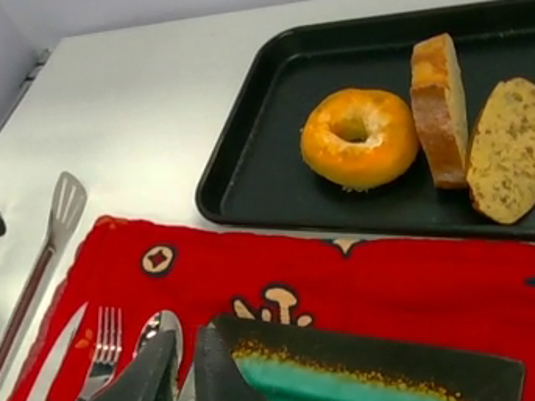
- For the gripper to line itself up with the fork @ 108,315, does it need to move left or right?
- left
- The knife @ 53,362 fixed: must the gripper move left to align with it? Yes or no?
- yes
